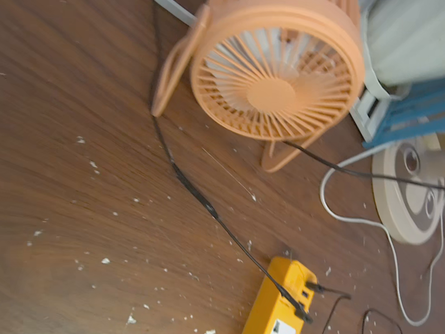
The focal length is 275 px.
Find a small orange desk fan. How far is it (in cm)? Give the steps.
Pixel: (272, 75)
Edge pixels: (202, 6), (353, 104)
Size in pixels = sqrt((353 - 202)^2 + (104 - 6)^2) = 180 px
Physical size ≈ 12.9 cm
Depth = focal length * physical size / size in pixels = 275 * 12.9 / 180 = 19.7 cm
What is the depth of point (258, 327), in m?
0.286
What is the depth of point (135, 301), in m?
0.243
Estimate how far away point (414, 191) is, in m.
0.436
